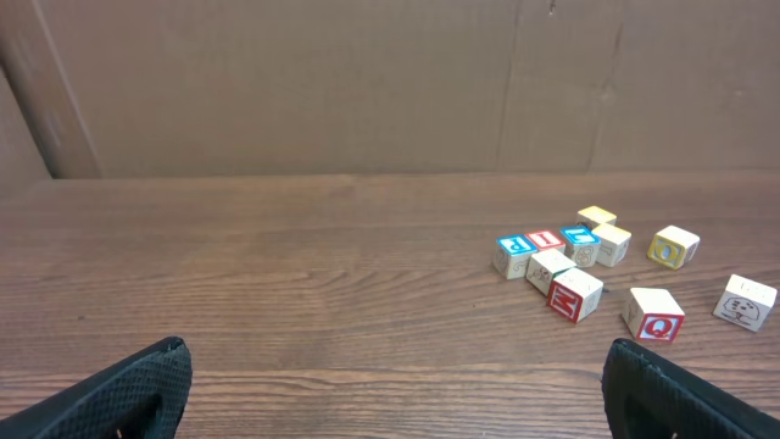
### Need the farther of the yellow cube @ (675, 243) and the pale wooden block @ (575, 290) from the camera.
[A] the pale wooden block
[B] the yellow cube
B

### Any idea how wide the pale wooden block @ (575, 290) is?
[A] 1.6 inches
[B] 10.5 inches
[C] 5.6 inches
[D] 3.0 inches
A

